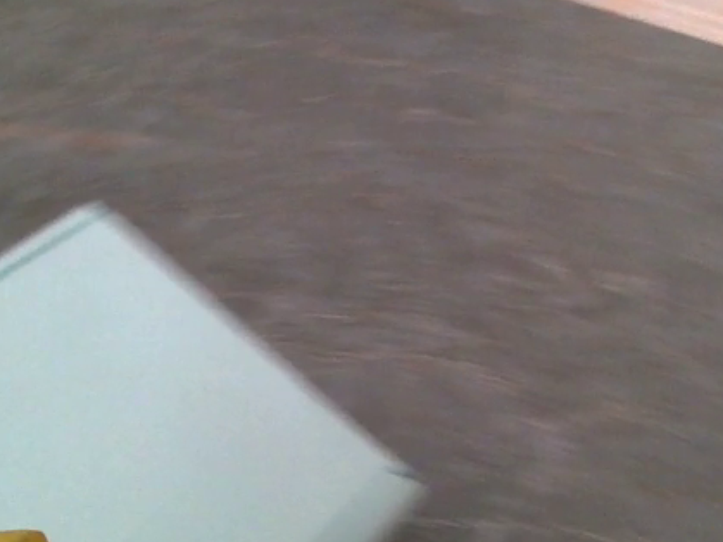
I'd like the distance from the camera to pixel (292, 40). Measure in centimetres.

38.8 centimetres.

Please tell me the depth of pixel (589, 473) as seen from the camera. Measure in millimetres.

232 millimetres.

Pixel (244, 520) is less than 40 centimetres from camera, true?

Yes.

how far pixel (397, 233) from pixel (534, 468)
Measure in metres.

0.118 metres.

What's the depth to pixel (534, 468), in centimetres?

23.3 centimetres.

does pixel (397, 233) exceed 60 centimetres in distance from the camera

No.

